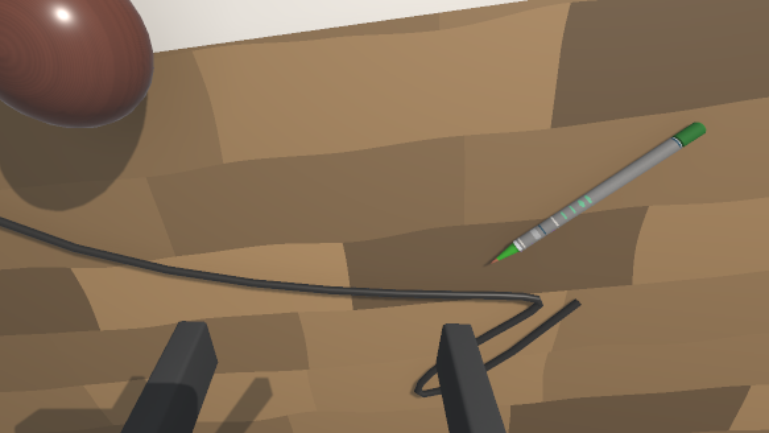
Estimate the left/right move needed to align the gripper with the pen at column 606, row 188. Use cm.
right: 14.9 cm

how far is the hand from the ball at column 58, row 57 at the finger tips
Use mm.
139 mm

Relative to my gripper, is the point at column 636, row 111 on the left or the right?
right

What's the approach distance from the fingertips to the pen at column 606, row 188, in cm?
10.9 cm

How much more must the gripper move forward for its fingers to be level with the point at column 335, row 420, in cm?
9.9 cm

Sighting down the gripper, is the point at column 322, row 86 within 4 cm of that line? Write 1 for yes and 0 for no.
0

